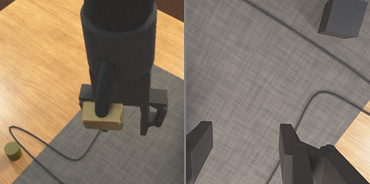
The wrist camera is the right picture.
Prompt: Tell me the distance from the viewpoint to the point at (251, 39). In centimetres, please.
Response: roughly 21.2 cm

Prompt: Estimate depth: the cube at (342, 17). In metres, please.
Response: roughly 0.179 m

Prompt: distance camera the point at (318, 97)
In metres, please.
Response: roughly 0.232 m

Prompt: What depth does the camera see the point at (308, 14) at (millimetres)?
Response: roughly 208 mm

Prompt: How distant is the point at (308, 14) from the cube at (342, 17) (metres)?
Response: roughly 0.044 m

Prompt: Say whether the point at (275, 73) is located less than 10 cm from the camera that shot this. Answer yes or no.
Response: no

